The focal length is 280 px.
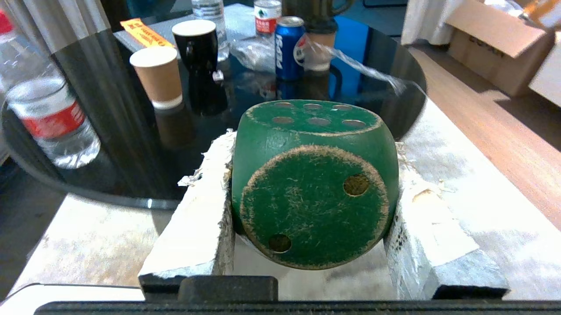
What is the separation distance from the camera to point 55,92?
0.363 m

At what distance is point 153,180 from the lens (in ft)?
1.348

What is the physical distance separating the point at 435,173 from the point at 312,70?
2.166 ft

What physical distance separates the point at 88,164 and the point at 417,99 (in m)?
0.606

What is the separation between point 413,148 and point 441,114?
30.4cm

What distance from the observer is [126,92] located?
1.967 feet

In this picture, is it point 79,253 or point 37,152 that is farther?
point 79,253

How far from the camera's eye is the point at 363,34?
0.827 metres

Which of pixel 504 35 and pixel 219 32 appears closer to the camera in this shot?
pixel 219 32

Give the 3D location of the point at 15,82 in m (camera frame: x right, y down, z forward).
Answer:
(-0.314, -0.090, 0.333)

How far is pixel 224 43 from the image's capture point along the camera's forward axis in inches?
27.44

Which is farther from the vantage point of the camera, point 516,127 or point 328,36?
point 516,127

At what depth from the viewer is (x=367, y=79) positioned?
24.81 inches

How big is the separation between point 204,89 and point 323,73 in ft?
0.880

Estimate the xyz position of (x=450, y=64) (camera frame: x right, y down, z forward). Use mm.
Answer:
(995, -554, 1637)

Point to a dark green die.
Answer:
(314,183)

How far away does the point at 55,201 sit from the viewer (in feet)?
3.066

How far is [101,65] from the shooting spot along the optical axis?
27.35 inches
